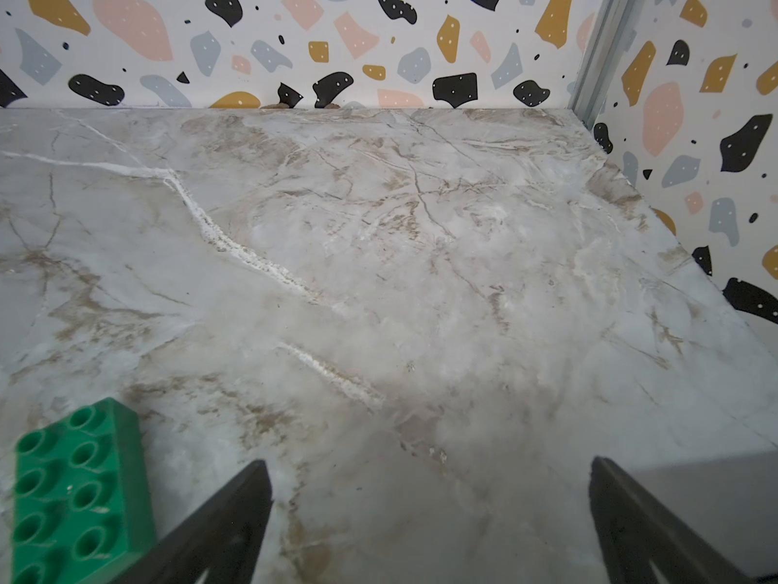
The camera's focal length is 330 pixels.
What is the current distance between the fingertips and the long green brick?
approximately 0.13 meters

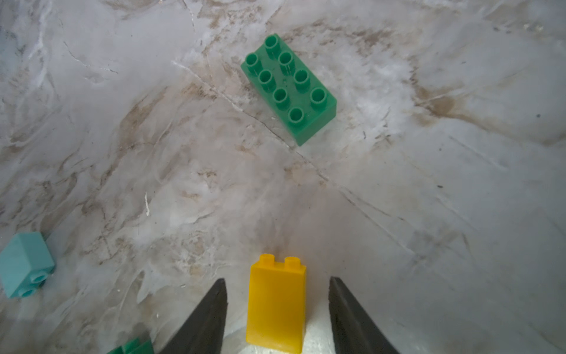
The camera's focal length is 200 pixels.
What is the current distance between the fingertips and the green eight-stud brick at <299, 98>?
approximately 0.10 meters

